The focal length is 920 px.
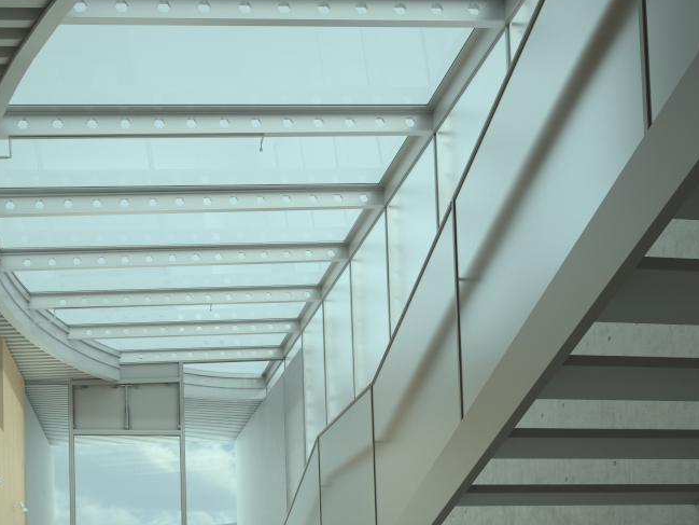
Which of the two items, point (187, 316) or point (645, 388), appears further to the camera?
point (187, 316)

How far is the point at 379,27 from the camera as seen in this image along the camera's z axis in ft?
27.8

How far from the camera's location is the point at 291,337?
55.3ft

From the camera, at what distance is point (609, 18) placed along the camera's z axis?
314cm

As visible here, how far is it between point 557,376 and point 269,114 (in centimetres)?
641

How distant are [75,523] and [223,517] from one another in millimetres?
2655

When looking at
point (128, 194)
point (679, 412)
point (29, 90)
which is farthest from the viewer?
point (128, 194)

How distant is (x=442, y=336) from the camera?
433cm

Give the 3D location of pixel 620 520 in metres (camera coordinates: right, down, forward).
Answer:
(1.67, 1.51, 5.51)

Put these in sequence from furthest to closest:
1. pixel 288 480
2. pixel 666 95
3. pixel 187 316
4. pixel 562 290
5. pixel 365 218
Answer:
pixel 288 480
pixel 187 316
pixel 365 218
pixel 562 290
pixel 666 95

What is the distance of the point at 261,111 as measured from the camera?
9.41m

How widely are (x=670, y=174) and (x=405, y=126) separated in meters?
7.17

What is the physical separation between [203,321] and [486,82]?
819cm

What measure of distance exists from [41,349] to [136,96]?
679 cm

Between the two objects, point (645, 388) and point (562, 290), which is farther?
point (645, 388)

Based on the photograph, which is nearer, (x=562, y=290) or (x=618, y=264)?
(x=618, y=264)

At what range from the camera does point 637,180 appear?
2.82 m

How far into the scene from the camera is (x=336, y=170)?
427 inches

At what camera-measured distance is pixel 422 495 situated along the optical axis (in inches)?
171

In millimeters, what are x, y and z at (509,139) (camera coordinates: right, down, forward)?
(590, -421, 3788)

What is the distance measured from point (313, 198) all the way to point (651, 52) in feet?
28.6

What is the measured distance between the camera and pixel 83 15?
7381 mm

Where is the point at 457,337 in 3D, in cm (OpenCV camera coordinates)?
(47, 32, 412)
